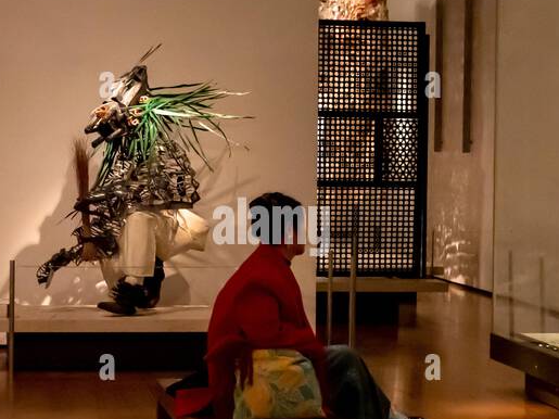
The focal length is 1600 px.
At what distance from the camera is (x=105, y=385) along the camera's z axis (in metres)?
10.0

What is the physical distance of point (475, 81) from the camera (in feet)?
54.2

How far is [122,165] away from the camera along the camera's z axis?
36.2 ft

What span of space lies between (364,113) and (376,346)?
312cm

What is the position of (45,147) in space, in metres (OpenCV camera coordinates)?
(-1.68, -0.45, 11.54)

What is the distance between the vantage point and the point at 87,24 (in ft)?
38.1

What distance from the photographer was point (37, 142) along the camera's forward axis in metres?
11.5

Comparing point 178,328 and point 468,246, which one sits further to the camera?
point 468,246

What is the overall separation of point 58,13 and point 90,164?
3.62 ft

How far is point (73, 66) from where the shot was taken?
11.6 metres

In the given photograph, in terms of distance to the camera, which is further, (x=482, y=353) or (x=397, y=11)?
(x=397, y=11)

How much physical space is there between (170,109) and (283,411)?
19.0 ft

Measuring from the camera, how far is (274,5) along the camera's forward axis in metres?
11.9

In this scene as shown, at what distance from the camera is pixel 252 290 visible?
6082 millimetres

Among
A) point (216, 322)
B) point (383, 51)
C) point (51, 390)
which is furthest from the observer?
point (383, 51)

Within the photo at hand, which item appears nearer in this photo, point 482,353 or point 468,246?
point 482,353

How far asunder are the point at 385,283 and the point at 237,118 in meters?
2.62

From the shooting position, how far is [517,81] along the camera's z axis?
9.77m

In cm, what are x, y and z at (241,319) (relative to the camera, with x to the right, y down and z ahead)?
(-14, 42, 607)

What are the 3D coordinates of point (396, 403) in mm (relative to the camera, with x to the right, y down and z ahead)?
(699, 1155, 9534)

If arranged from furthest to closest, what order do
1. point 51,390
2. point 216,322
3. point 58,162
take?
point 58,162, point 51,390, point 216,322

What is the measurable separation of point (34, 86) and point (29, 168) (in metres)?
0.59

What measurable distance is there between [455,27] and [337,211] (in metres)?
3.45
